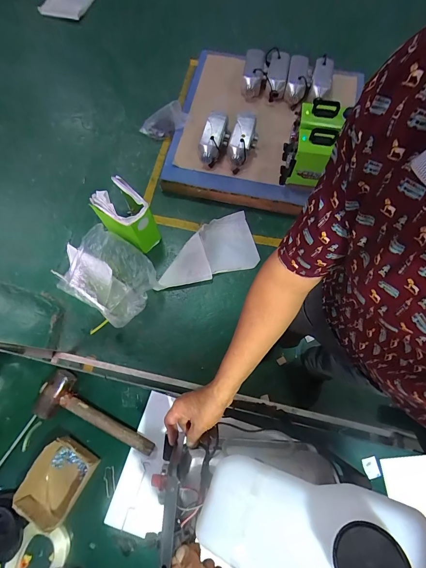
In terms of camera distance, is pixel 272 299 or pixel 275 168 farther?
pixel 275 168

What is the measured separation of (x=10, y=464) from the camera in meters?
0.615

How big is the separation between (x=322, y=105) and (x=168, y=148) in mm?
898

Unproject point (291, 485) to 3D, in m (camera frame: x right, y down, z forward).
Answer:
(0.101, 0.260, 0.362)

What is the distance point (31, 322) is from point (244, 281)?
3.602 feet

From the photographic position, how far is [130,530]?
0.577 metres

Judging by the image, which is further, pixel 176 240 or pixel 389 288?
pixel 176 240

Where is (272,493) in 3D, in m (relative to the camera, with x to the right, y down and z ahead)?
(0.078, 0.275, 0.369)

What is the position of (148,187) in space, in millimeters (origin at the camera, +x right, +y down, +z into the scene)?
(-395, -590, 1721)

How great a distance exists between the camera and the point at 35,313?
1432 millimetres

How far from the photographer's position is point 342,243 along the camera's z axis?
0.317 m

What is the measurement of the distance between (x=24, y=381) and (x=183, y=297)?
902mm

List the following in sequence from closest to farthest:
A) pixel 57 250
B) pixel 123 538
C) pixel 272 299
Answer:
pixel 272 299 < pixel 123 538 < pixel 57 250

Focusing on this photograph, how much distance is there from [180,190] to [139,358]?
0.961 meters

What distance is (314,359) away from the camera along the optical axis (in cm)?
121.2

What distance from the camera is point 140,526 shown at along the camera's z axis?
57.9 centimetres

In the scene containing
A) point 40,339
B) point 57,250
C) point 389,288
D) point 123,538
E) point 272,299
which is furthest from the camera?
point 57,250

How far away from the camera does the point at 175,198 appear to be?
1.683m

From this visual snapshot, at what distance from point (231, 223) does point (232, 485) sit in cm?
137.2

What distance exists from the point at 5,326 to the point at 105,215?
715 mm

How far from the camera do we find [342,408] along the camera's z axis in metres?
1.201

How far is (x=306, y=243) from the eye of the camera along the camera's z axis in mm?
354
